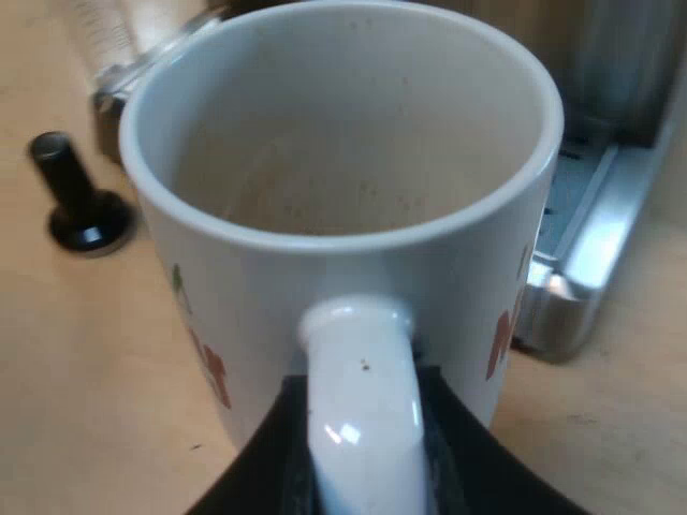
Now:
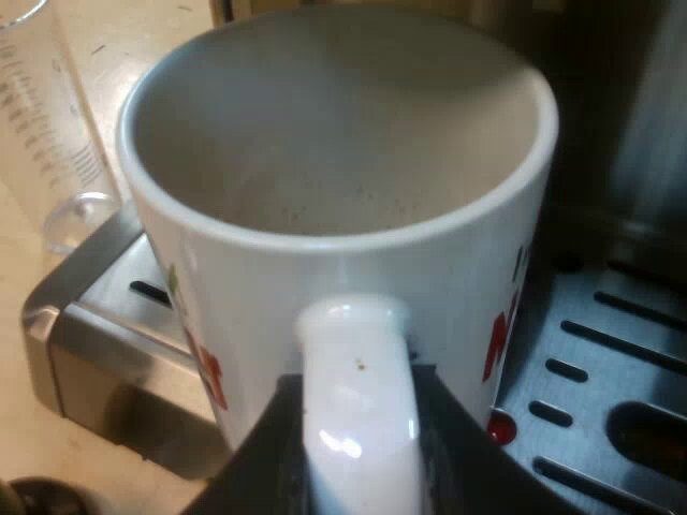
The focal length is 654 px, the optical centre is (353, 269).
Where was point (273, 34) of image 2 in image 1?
out of view
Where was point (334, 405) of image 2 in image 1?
moved
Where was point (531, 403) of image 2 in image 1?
hidden
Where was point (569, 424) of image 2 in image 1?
hidden
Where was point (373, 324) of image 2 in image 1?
moved
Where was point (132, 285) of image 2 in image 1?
hidden
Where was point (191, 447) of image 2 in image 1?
hidden
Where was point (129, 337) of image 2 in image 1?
hidden
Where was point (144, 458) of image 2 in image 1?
hidden
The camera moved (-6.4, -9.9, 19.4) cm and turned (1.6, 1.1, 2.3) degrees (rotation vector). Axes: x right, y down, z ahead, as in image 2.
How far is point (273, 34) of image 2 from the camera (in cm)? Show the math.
Match in image 1: out of view, so can't triangulate
Estimated depth ~ 15.1 cm
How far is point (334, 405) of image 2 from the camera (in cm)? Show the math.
Match in image 1: it moved, so can't triangulate
Estimated depth ~ 9.0 cm
